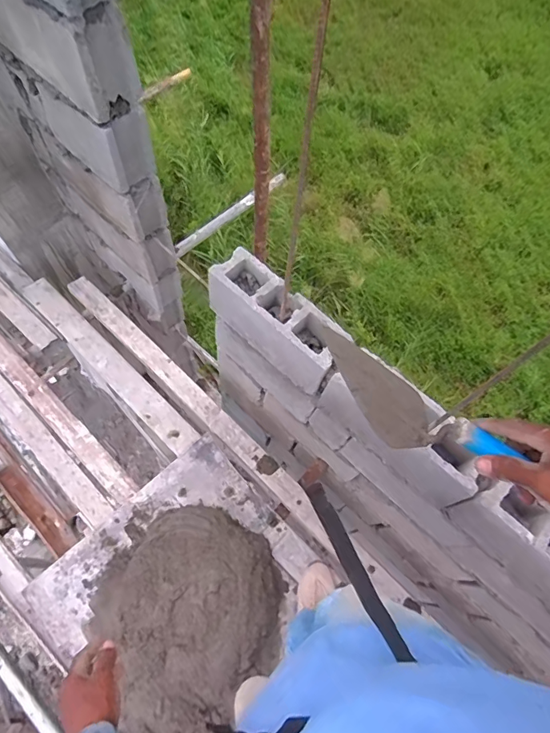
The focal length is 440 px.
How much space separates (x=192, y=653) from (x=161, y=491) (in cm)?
49.0

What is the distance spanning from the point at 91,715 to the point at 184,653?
85.8 cm

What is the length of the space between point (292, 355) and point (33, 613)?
1.132 meters

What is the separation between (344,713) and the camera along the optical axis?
37.8 cm

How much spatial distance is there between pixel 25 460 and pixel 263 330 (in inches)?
41.06

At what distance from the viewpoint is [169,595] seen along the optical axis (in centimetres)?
129.7

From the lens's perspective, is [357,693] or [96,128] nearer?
[357,693]

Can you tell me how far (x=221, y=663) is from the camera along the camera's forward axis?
4.104 ft

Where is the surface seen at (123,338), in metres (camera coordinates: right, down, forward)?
(-0.626, -0.117, 1.791)

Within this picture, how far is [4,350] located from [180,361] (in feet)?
3.697

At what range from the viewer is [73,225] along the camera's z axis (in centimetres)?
198.5

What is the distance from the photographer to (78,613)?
134.9 centimetres

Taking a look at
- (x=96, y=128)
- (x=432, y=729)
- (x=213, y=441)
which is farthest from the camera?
(x=213, y=441)

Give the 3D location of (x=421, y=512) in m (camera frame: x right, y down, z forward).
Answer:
(0.442, 0.442, 1.334)

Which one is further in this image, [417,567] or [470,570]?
[417,567]

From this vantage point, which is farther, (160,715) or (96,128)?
(160,715)

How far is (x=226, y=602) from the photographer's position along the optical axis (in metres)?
1.304

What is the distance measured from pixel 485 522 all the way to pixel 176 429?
3.436 feet

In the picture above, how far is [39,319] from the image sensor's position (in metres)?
1.824

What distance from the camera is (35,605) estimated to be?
4.448ft

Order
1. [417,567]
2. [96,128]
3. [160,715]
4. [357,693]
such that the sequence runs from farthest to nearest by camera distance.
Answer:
[417,567], [160,715], [96,128], [357,693]

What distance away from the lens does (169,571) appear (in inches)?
52.76

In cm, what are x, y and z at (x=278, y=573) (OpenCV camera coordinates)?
(1.2, 68.2, 144.7)
